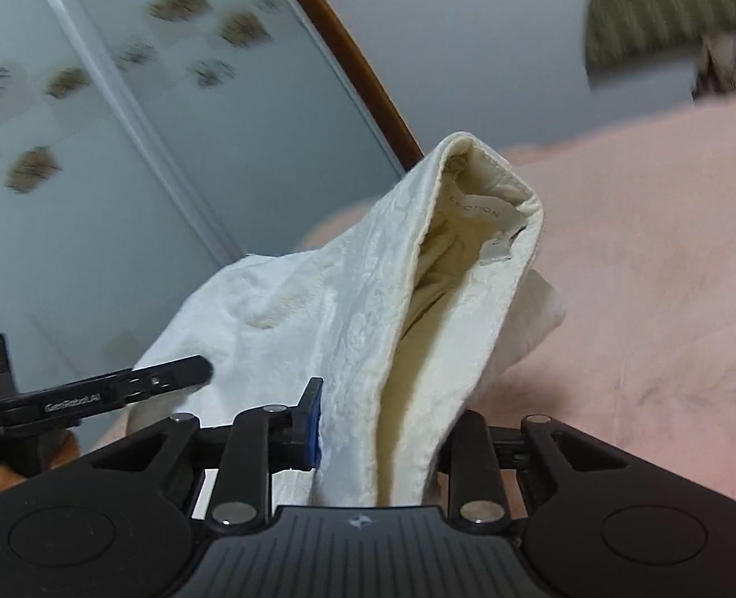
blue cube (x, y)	blue cube not found
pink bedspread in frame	yes
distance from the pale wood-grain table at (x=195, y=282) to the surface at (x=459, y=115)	not visible
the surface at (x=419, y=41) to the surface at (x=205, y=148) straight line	0.92 meters
